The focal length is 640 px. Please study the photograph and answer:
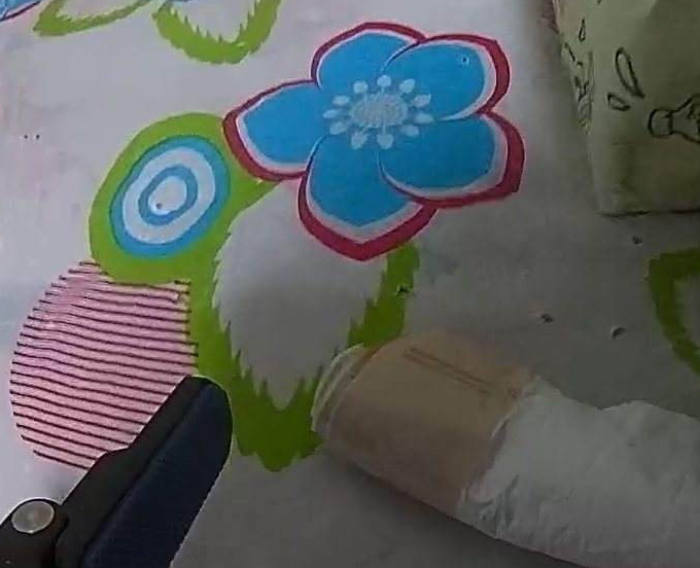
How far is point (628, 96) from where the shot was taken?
11.2 centimetres

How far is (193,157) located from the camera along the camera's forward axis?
18.4 cm

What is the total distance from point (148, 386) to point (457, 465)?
0.253 ft

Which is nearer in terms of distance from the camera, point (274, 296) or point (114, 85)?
point (274, 296)

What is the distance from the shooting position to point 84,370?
0.15 m

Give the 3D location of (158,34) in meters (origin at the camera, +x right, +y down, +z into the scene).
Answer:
(-0.078, -0.092, 0.224)

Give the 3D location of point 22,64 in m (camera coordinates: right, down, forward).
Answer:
(-0.145, -0.086, 0.234)

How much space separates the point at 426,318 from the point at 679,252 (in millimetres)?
65

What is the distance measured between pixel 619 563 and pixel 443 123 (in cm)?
12.6

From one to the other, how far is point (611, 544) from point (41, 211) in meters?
0.18

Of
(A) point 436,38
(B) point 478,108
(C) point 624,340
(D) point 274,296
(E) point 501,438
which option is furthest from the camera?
(A) point 436,38

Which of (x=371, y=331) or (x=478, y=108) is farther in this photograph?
(x=478, y=108)

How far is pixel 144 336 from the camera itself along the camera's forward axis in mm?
155

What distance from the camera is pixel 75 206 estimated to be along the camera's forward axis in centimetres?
18.3

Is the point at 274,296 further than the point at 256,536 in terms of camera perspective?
Yes

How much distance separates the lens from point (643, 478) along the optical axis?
96 millimetres

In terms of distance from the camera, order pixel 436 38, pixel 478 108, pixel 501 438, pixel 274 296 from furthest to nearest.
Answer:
pixel 436 38 > pixel 478 108 > pixel 274 296 > pixel 501 438

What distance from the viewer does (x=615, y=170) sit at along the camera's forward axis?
134 mm

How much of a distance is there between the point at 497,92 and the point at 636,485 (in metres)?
0.12

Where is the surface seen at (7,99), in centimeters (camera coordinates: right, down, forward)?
(-14.2, -6.7, 22.1)

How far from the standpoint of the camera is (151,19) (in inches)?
9.15

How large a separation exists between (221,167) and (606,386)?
4.72 inches

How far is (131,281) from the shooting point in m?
0.16
